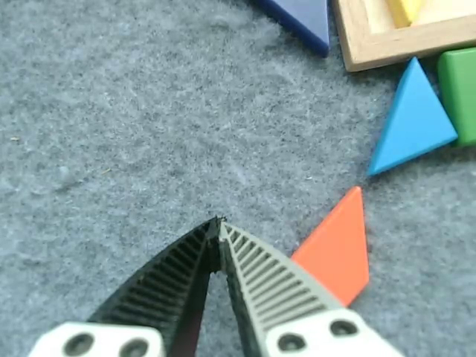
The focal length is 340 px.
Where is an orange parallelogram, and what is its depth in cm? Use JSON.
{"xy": [339, 250], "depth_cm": 12.0}
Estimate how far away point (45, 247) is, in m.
0.14
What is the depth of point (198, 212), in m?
0.13
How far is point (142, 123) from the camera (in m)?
0.14
